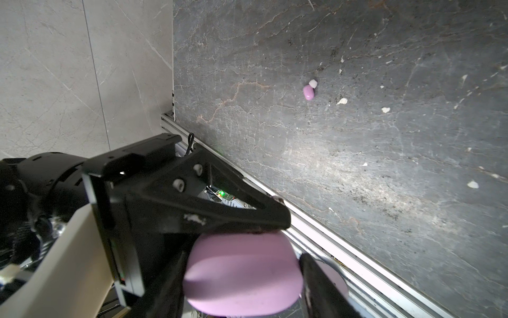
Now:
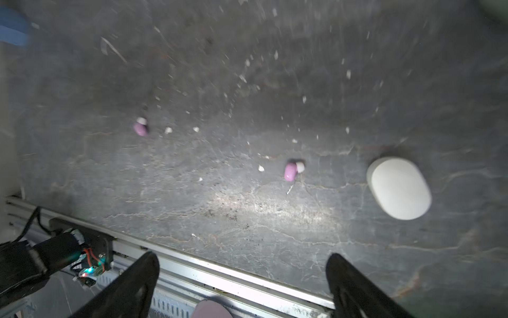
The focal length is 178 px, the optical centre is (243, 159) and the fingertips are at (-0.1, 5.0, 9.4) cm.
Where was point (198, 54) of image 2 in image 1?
[443, 8]
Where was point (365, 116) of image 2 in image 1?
out of view
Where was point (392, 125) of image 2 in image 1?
out of view
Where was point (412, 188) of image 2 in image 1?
out of view
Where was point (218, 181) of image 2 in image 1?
[390, 175]
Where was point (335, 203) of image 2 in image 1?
out of view
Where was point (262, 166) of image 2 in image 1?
[478, 183]
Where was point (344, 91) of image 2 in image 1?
out of view
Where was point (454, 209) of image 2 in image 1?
out of view
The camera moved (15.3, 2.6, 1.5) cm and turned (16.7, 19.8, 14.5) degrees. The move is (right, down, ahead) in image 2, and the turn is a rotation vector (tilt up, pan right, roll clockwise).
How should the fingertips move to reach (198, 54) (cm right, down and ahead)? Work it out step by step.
In image 1: (443, 8)
Lens distortion: small
Corrected for the turn = (443, 8) rotated by (-16.7, -19.8, -14.5) degrees = (300, 79)
Parallax in x = 300 - 198 = 102 px
Pixels from centre = 300 - 243 = 57 px
Depth = (focal length * move right - pixels from centre * move ahead) / parallax = (178 * 15.3 - 57 * 1.5) / 102 = (2723.4 - 85.5) / 102 = 2637.9 / 102 = 25.9 cm
Right of the camera: about -6.6 cm
Down from the camera: about -14.3 cm
Offset = (right, down, depth) - fingertips = (-6.6, -14.3, 25.9) - (-0.1, 5.0, 9.4) = (-6.5, -19.3, 16.5) cm
If I closed now, would that point be between the fingertips? no
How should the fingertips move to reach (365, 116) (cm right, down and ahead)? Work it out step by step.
In image 1: out of view, so can't triangulate
Depth: about 19.8 cm
Right of the camera: about 13.7 cm
Down from the camera: about -4.5 cm
Offset = (right, down, depth) - fingertips = (13.7, -4.5, 19.8) - (-0.1, 5.0, 9.4) = (13.8, -9.5, 10.4) cm
If I closed now, would that point be between the fingertips? no
